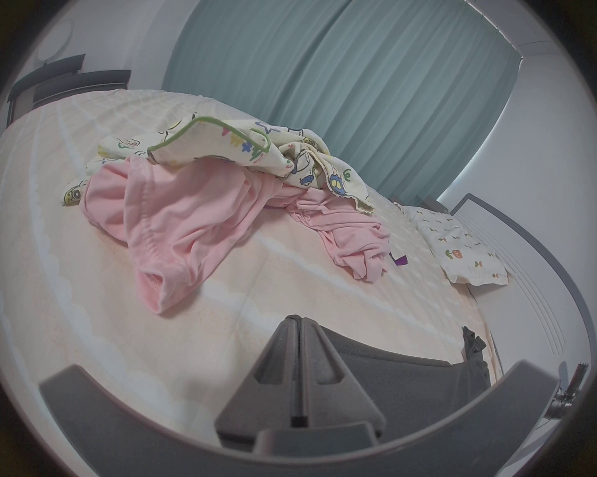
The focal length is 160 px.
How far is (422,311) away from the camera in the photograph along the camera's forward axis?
0.742 ft

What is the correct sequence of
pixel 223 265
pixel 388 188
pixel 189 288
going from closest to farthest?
pixel 189 288, pixel 223 265, pixel 388 188

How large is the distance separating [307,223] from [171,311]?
0.622ft

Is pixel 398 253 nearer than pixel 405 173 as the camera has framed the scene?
Yes

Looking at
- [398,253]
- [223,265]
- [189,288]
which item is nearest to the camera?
[189,288]

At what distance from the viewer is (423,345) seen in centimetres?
16.6

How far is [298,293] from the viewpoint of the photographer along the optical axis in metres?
0.14

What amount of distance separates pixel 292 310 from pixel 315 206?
14.1 cm

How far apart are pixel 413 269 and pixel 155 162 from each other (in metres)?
0.47

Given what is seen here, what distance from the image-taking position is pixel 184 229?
9.8cm

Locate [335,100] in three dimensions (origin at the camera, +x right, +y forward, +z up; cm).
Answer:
(28.6, 97.9, 105.5)

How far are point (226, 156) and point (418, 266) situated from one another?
479 mm

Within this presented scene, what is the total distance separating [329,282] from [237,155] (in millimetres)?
148

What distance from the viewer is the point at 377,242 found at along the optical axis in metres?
0.19

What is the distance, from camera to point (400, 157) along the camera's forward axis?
1090mm

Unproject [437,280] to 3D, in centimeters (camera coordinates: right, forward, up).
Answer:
(41.3, 37.8, -12.5)

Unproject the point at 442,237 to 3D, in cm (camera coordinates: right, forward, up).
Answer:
(67.2, 59.3, 0.5)

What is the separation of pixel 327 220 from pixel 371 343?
0.16m

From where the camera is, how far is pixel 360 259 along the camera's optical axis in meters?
0.19

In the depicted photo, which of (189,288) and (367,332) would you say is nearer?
(189,288)

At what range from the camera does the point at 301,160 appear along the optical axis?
17.0 centimetres

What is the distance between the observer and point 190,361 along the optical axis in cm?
6.7
